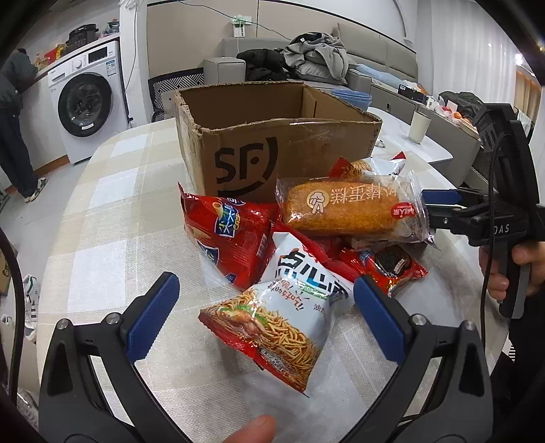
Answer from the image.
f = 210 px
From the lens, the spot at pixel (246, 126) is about 176 mm away.
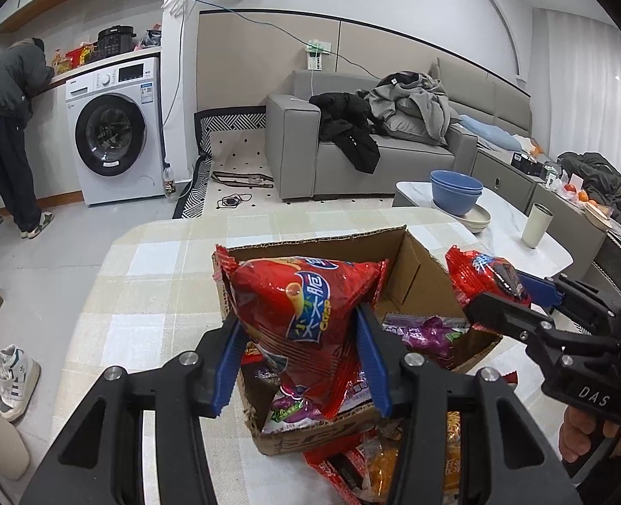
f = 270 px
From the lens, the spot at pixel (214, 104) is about 2125 mm away.
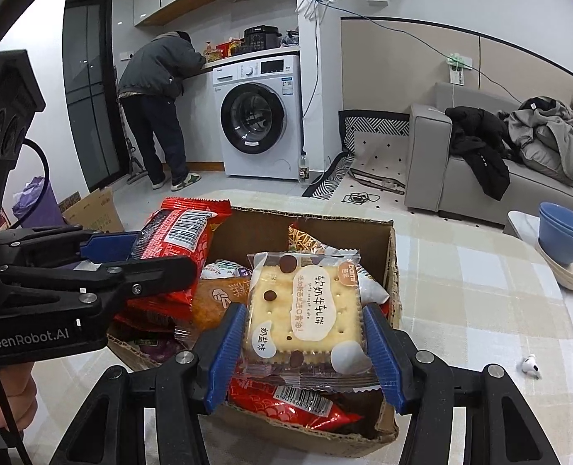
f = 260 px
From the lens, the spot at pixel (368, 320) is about 101 mm away.
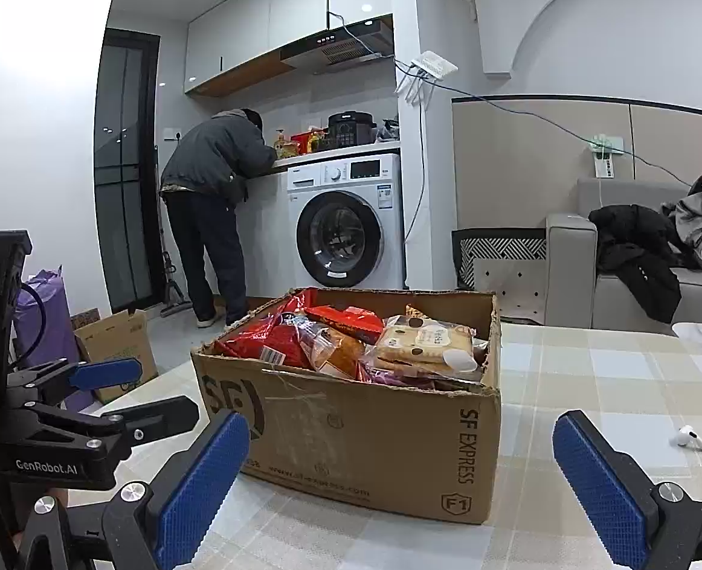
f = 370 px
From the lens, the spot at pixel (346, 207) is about 2323 mm away.
